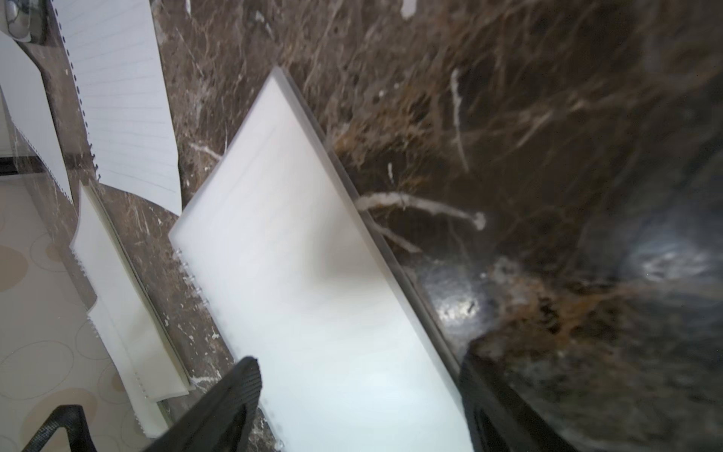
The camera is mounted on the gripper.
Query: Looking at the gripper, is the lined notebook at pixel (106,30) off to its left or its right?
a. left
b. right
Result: a
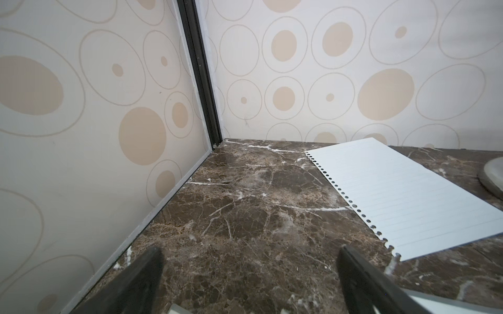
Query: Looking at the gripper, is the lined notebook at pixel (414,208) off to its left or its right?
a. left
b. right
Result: b
